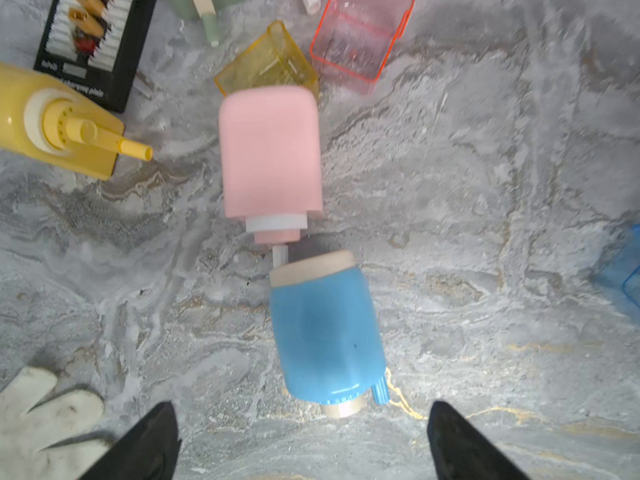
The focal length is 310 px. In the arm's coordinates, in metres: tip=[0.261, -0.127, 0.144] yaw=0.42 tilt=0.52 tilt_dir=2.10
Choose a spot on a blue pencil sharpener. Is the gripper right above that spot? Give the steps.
Blue pencil sharpener: pixel (326, 329)
Going straight down, the gripper lands at: (310, 363)
Gap right in the picture ≈ 0.008 m
Gap up in the picture ≈ 0.015 m
Picture right, in the arm's axes = (cos(yaw), sin(yaw)) = (cos(0.42), sin(0.42)) = (0.913, 0.408)
Picture up, in the arm's axes = (-sin(yaw), cos(yaw)) = (-0.408, 0.913)
Move = gap right × picture right + gap up × picture up = 0.008 × (0.913, 0.408) + 0.015 × (-0.408, 0.913) = (0.001, 0.017) m
Goal = tip + move = (0.261, -0.127) + (0.001, 0.017) = (0.262, -0.110) m
Length of the move = √(0.001² + 0.017²) = 0.017 m
Lined up (within 0.02 m)? 0.017 < 0.02, so yes
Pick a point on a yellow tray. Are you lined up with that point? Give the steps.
Yellow tray: pixel (269, 61)
Going straight down, the gripper lands at: (310, 363)
Gap right in the picture ≈ -0.031 m
Gap up in the picture ≈ 0.187 m
Picture right, in the arm's axes = (cos(yaw), sin(yaw)) = (cos(0.42), sin(0.42)) = (0.913, 0.408)
Picture up, in the arm's axes = (-sin(yaw), cos(yaw)) = (-0.408, 0.913)
Move = gap right × picture right + gap up × picture up = -0.031 × (0.913, 0.408) + 0.187 × (-0.408, 0.913) = (-0.105, 0.158) m
Goal = tip + move = (0.261, -0.127) + (-0.105, 0.158) = (0.156, 0.031) m
Length of the move = √((-0.105)² + 0.158²) = 0.190 m
Lined up (within 0.02 m)? 0.190 ≥ 0.02, so no
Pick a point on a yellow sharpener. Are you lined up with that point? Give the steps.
Yellow sharpener: pixel (14, 113)
Going straight down, the gripper lands at: (310, 363)
Gap right in the picture ≈ -0.158 m
Gap up in the picture ≈ 0.122 m
Picture right, in the arm's axes = (cos(yaw), sin(yaw)) = (cos(0.42), sin(0.42)) = (0.913, 0.408)
Picture up, in the arm's axes = (-sin(yaw), cos(yaw)) = (-0.408, 0.913)
Move = gap right × picture right + gap up × picture up = -0.158 × (0.913, 0.408) + 0.122 × (-0.408, 0.913) = (-0.194, 0.047) m
Goal = tip + move = (0.261, -0.127) + (-0.194, 0.047) = (0.067, -0.080) m
Length of the move = √((-0.194)² + 0.047²) = 0.200 m
Lined up (within 0.02 m)? 0.200 ≥ 0.02, so no
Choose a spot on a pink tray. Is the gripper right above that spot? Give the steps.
Pink tray: pixel (360, 36)
Going straight down, the gripper lands at: (310, 363)
Gap right in the picture ≈ 0.037 m
Gap up in the picture ≈ 0.205 m
Picture right, in the arm's axes = (cos(yaw), sin(yaw)) = (cos(0.42), sin(0.42)) = (0.913, 0.408)
Picture up, in the arm's axes = (-sin(yaw), cos(yaw)) = (-0.408, 0.913)
Move = gap right × picture right + gap up × picture up = 0.037 × (0.913, 0.408) + 0.205 × (-0.408, 0.913) = (-0.050, 0.202) m
Goal = tip + move = (0.261, -0.127) + (-0.050, 0.202) = (0.211, 0.075) m
Length of the move = √((-0.050)² + 0.202²) = 0.208 m
Lined up (within 0.02 m)? 0.208 ≥ 0.02, so no
